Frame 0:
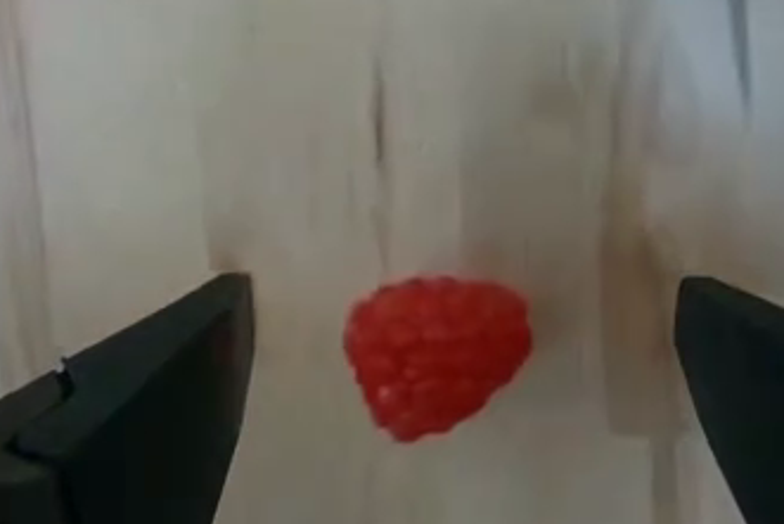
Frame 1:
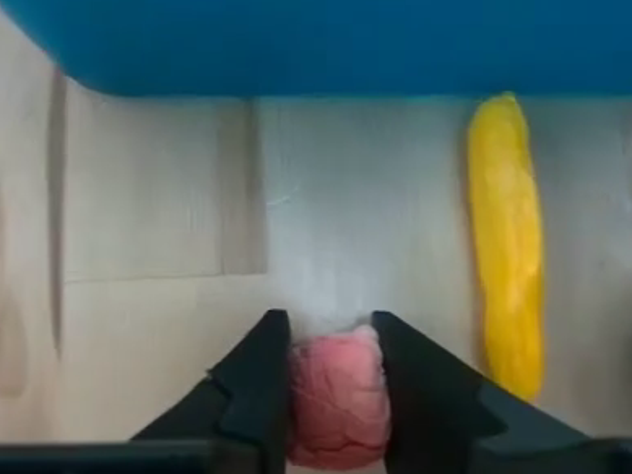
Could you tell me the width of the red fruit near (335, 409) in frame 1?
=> 1.5 cm
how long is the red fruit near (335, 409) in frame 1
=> 2.2 cm
